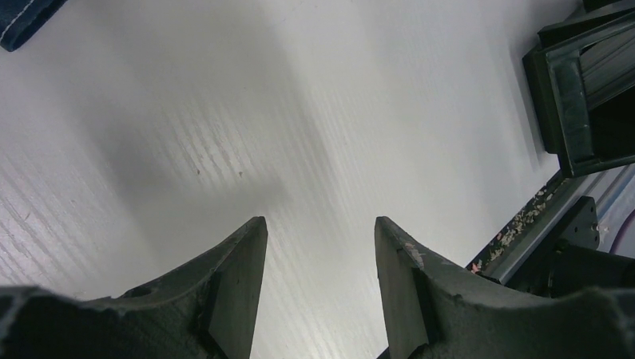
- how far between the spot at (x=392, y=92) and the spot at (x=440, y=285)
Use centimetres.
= 16.8
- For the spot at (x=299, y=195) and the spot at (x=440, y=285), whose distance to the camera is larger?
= spot at (x=299, y=195)
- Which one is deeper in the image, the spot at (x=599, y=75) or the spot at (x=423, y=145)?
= spot at (x=599, y=75)
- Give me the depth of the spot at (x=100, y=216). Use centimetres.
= 14.5
